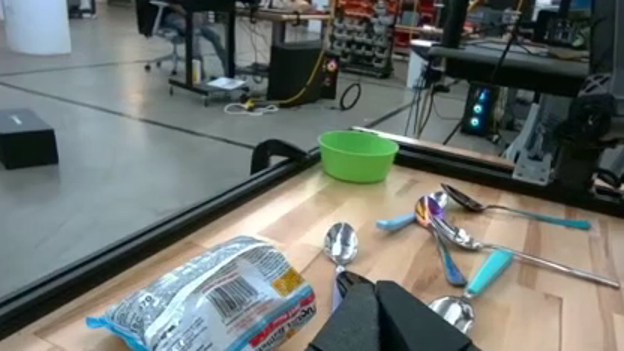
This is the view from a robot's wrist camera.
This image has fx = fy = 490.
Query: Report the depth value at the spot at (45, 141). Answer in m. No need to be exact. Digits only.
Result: 2.9
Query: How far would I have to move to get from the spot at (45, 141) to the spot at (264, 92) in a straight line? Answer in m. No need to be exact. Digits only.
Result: 2.1
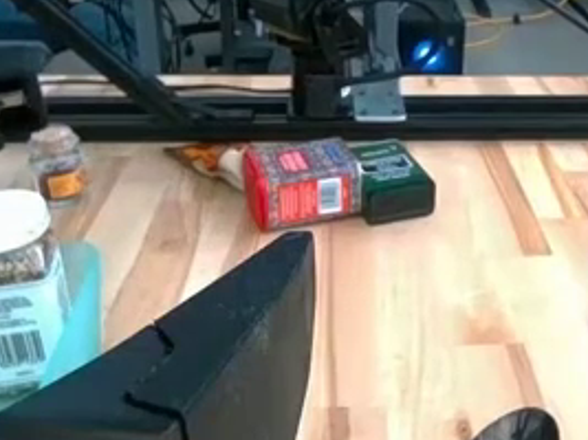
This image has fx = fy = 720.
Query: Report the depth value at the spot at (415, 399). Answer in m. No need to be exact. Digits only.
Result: 0.4
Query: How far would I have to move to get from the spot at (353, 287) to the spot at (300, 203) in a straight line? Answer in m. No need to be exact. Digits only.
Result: 0.1
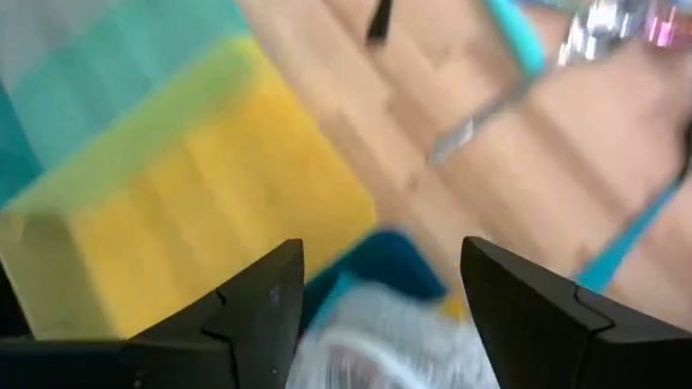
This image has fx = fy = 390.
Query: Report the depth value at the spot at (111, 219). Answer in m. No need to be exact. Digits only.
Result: 0.4
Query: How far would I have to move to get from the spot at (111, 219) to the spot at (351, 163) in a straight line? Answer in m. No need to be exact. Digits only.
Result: 0.2
